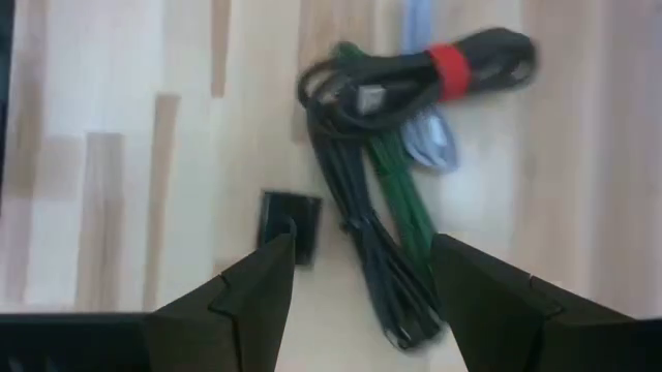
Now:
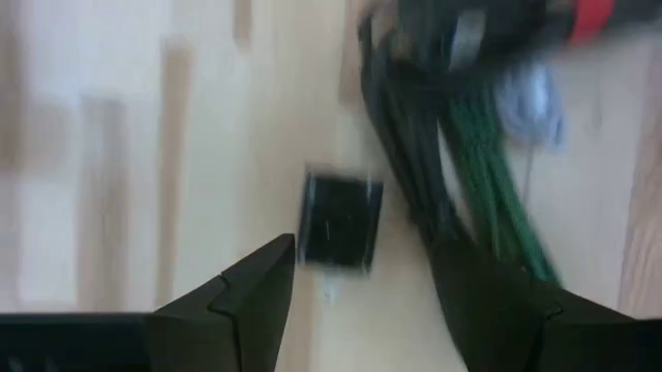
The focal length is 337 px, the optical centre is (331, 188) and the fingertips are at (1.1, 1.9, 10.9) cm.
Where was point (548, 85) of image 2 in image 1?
[441, 128]
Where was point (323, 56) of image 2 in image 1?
[278, 107]
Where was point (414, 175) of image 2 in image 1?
[343, 194]
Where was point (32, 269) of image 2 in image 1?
[36, 274]
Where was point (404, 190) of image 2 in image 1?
[338, 206]
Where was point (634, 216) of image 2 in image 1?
[514, 222]
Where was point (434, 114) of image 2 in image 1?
[359, 149]
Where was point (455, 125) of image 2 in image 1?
[377, 157]
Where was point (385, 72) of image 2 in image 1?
[316, 122]
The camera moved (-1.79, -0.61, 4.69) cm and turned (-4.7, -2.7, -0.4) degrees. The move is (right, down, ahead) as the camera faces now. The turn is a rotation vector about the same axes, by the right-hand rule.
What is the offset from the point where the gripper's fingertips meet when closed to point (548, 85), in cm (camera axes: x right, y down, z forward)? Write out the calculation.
Match in image 1: (441, 128)
Lens distortion: small
Corrected for the turn = (441, 128) rotated by (4.7, 2.7, 0.4) degrees = (462, 99)
Shift in x = 462 - 548 = -86 px
Pixels from centre = 462 - 331 = 131 px
Depth = (focal length * move right - pixels from centre * move ahead) / shift = (337 * (-1.79) - 131 * 4.69) / (-86) = (-603.23 - 614.39) / (-86) = -1217.62 / (-86) = 14.2 cm
Right of the camera ≈ 9.3 cm
Down from the camera ≈ -4.4 cm
From the fingertips = (right, down, depth) - fingertips = (9.3, -4.4, 14.2) - (1.1, 1.9, 10.9) = (8.2, -6.3, 3.3) cm
If I closed now, would that point be between the fingertips? no
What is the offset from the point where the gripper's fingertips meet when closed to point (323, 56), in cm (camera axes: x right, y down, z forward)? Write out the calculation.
Match in image 1: (278, 107)
Lens distortion: small
Corrected for the turn = (278, 107) rotated by (4.7, 2.7, 0.4) degrees = (294, 77)
Shift in x = 294 - 323 = -29 px
Pixels from centre = 294 - 331 = -37 px
Depth = (focal length * move right - pixels from centre * move ahead) / shift = (337 * (-1.79) - (-37) * 4.69) / (-29) = (-603.23 - (-173.53)) / (-29) = -429.7 / (-29) = 14.8 cm
Right of the camera = (x - centre x) * depth / focal length = (323 - 331) * 14.8 / 337 = -0.4 cm
Down from the camera = (y - centre y) * depth / focal length = (56 - 188) * 14.8 / 337 = -5.8 cm
From the fingertips = (right, down, depth) - fingertips = (-0.4, -5.8, 14.8) - (1.1, 1.9, 10.9) = (-1.5, -7.7, 3.9) cm
If I closed now, would that point be between the fingertips? no
